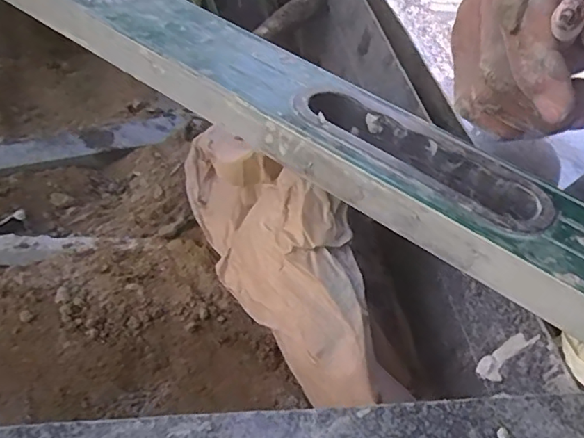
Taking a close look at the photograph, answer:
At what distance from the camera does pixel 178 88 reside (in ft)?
0.872

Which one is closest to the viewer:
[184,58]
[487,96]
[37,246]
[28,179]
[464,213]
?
[464,213]

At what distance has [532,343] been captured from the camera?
0.793ft

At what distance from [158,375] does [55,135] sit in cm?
23.8

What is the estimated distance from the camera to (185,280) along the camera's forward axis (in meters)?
0.366

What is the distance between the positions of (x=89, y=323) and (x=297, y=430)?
0.669ft

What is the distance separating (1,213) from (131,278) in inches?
4.61

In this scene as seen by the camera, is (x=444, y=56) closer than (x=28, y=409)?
No

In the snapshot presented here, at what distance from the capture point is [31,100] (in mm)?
467

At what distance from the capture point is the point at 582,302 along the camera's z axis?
192 mm

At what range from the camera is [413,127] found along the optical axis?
9.89 inches

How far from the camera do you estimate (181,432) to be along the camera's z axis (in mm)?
179

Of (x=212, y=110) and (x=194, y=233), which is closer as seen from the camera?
(x=212, y=110)

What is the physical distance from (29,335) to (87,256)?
0.194 ft

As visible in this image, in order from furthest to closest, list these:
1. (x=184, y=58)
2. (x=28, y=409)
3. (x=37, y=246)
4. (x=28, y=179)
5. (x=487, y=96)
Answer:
(x=28, y=179) → (x=37, y=246) → (x=28, y=409) → (x=184, y=58) → (x=487, y=96)

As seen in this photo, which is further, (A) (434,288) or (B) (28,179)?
(B) (28,179)

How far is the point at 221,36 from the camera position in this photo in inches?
11.57

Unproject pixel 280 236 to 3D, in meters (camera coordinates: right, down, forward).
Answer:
(-0.005, 0.009, 0.291)

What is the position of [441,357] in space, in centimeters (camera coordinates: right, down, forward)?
(9.1, 8.3, 32.4)

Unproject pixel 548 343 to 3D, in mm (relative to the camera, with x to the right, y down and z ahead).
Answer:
(112, 54, 232)

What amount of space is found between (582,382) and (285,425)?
12.0 cm

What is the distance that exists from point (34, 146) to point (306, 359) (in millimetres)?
293

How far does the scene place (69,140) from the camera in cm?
46.0
